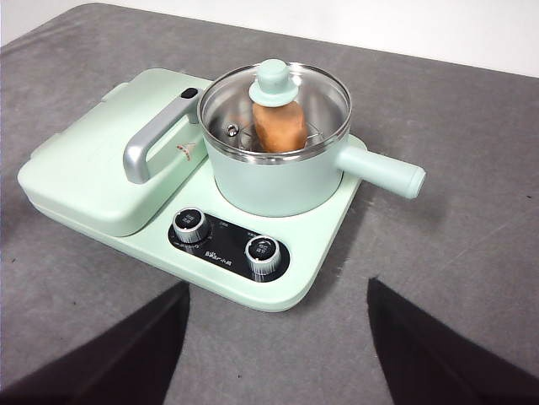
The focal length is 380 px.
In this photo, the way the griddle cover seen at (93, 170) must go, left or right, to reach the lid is right.
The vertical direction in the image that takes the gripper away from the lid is down.
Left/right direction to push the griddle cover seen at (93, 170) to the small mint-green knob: right.
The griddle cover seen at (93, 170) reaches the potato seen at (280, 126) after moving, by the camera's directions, 20.6 centimetres to the right, 4.0 centimetres up and 3.8 centimetres back.
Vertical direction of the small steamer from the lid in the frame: down
